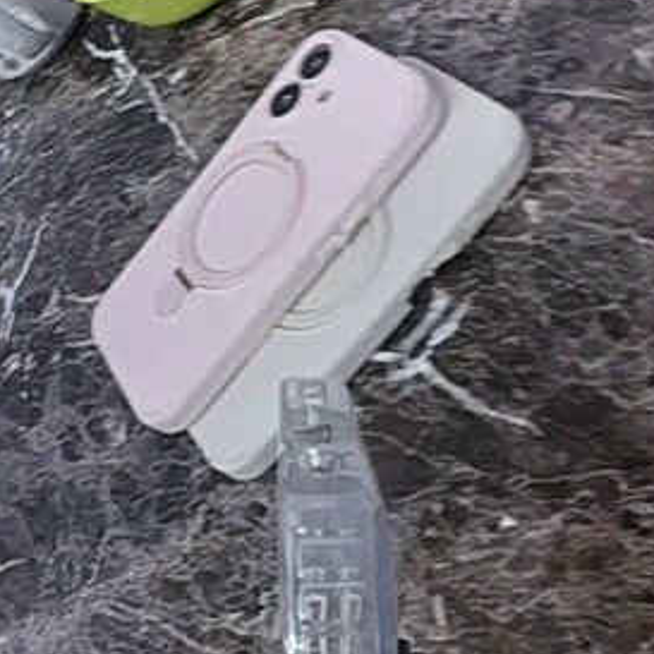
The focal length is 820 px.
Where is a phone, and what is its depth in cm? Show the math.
Location: (346, 116)
Edges: (125, 395), (391, 59)
Apparent size = √((391 - 125)² + (395 - 59)²) = 429 px
True size ≈ 14.9 cm
Distance = focal length × true size / apparent size = 820 × 14.9 / 429 = 28.5 cm
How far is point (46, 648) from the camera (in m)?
0.285
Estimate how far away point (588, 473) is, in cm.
20.7
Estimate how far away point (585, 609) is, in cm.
19.2
